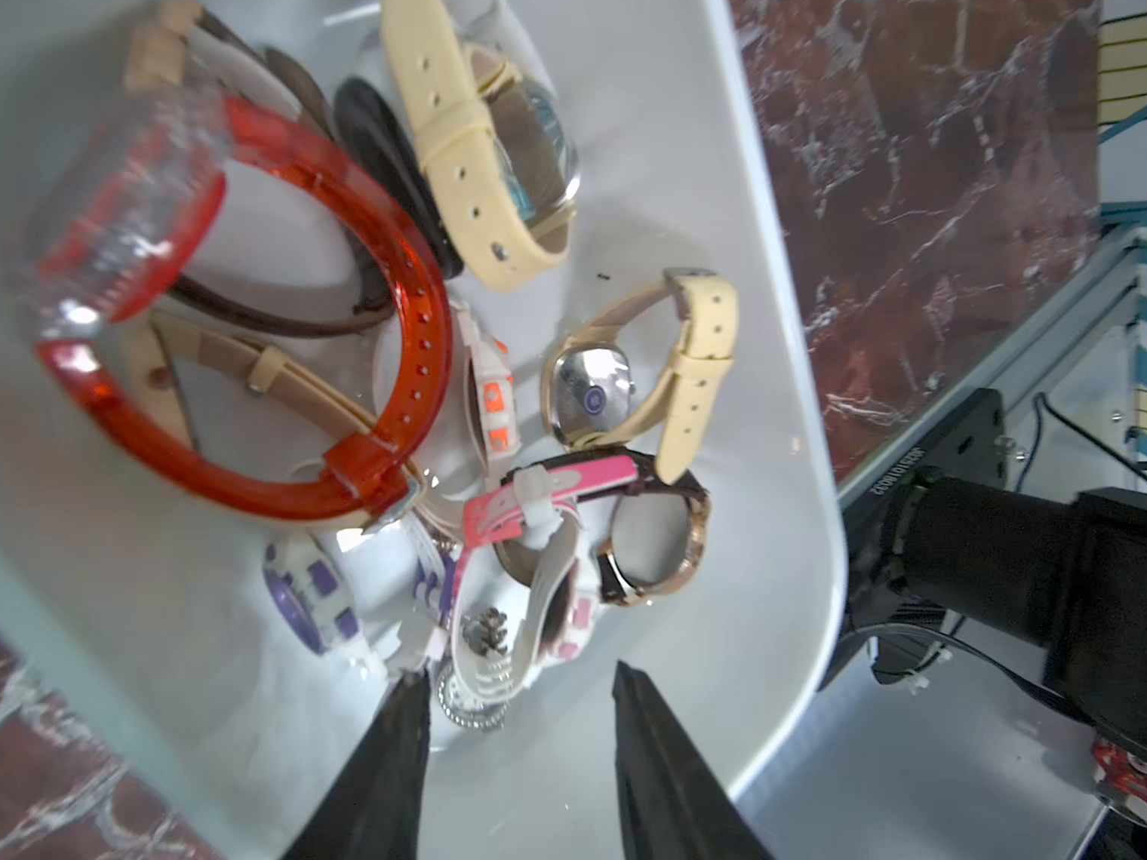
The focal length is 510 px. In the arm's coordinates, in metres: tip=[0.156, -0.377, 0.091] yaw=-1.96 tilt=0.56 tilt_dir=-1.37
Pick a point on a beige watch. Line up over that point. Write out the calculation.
Beige watch: pixel (676, 405)
Spot straight below the gripper: (420, 549)
Gap right in the image ~ 0.058 m
Gap up in the image ~ 0.042 m
Image right, in the arm's axes = (cos(yaw), sin(yaw)) = (cos(-1.96), sin(-1.96)) = (-0.379, -0.925)
Image up, in the arm's axes = (-sin(yaw), cos(yaw)) = (0.925, -0.379)
Move = gap right * image right + gap up * image up = 0.058 * (-0.379, -0.925) + 0.042 * (0.925, -0.379) = (0.017, -0.070) m
Goal = tip + move = (0.156, -0.377) + (0.017, -0.070) = (0.173, -0.447) m
Length of the move = sqrt(0.017**2 + (-0.070)**2) = 0.072 m
Lined up before moving (within 0.02 m)? 0.072 >= 0.02, so no
